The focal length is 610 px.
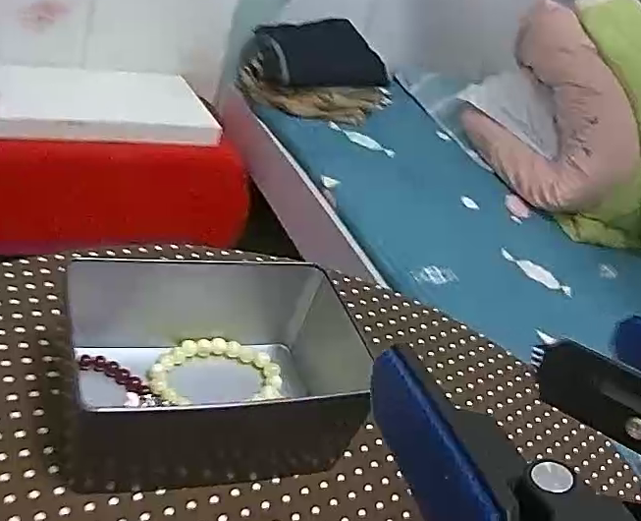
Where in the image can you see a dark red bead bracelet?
[109,370]

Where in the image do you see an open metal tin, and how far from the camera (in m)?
(212, 436), 0.256 m

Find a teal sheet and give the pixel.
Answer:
(457, 220)

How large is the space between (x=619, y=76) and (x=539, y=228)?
440 millimetres

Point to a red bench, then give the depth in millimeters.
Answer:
(94, 196), 1234 millimeters

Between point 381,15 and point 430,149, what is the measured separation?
0.481 metres

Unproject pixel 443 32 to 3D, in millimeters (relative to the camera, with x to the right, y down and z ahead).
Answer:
(426, -712, 1859)

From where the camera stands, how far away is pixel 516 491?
0.285 feet

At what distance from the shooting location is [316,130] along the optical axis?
1405mm

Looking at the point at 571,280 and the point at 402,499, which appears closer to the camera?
the point at 402,499

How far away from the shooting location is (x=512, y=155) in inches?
59.77

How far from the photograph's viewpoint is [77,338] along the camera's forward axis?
0.313 m

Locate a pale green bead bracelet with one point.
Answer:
(212, 345)

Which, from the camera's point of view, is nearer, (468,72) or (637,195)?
(637,195)

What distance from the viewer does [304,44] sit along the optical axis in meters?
1.424

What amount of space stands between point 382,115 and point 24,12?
97.1 centimetres

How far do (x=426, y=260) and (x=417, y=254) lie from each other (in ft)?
0.065

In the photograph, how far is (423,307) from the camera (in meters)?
0.469

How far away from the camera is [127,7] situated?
1.359 metres

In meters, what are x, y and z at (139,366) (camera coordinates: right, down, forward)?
(-0.099, 0.061, 0.328)

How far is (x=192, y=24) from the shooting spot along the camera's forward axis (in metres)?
1.473

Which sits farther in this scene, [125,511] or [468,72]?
[468,72]
